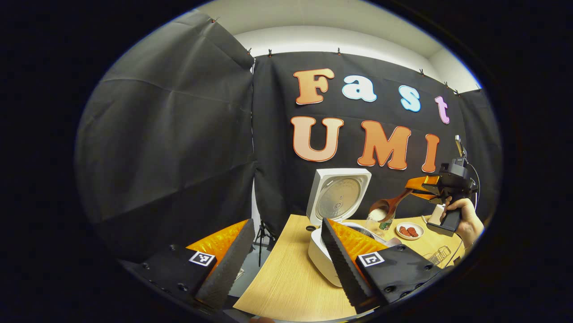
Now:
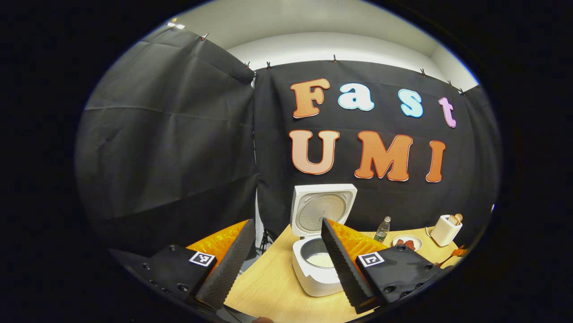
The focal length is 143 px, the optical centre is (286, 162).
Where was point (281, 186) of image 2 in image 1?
[279, 175]
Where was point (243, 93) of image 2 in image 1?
[243, 78]
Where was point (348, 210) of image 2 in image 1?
[361, 196]
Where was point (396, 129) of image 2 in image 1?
[397, 121]
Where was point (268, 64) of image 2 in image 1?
[270, 52]
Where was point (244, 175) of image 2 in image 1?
[243, 163]
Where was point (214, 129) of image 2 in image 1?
[214, 111]
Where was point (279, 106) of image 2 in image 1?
[280, 92]
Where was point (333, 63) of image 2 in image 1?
[337, 56]
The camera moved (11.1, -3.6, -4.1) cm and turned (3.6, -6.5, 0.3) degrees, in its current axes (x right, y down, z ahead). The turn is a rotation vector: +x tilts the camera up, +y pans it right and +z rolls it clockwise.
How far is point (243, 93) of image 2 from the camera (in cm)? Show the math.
Match in image 1: (243, 78)
Lens distortion: too large to triangulate
Depth by eye ≈ 91.3 cm
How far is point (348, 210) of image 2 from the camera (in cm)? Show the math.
Match in image 1: (361, 196)
Lens distortion: too large to triangulate
Depth by eye ≈ 49.0 cm
